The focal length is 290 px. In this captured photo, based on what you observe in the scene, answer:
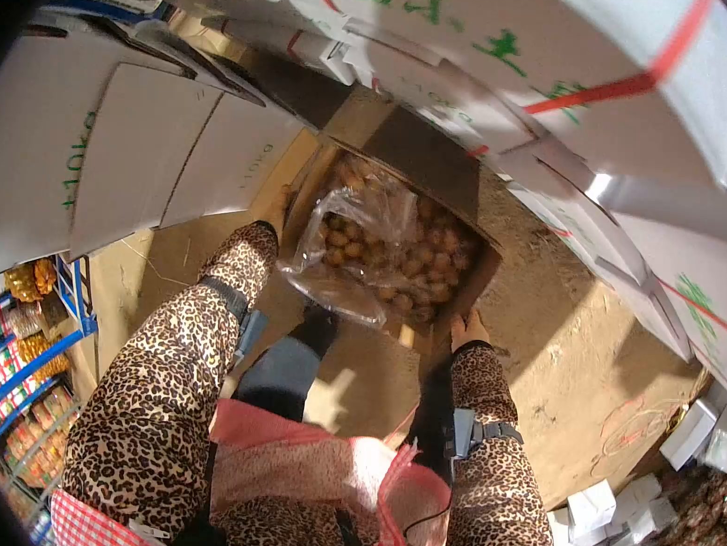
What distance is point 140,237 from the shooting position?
35.07 inches

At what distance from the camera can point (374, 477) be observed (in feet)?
1.32

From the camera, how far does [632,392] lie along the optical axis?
0.77 metres

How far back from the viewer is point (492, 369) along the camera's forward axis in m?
0.39

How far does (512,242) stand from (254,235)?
65.3 cm

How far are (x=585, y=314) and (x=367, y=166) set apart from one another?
0.82 m

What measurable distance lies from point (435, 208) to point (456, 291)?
0.18m

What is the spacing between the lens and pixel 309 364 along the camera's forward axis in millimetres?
608

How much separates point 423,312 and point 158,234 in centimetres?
102.8

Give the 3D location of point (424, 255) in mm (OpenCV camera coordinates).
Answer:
(130, -38, 604)

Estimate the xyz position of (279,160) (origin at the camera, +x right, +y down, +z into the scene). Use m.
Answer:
(-0.181, -0.238, 0.561)

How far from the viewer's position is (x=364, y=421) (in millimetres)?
1009

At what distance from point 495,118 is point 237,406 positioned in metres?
0.55

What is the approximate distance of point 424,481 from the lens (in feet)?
1.29

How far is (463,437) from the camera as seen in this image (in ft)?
1.00

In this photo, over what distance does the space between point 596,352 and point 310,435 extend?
97.9 cm

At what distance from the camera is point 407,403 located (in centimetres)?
93.1

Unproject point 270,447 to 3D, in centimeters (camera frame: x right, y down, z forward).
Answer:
(-15.1, 27.1, 37.4)
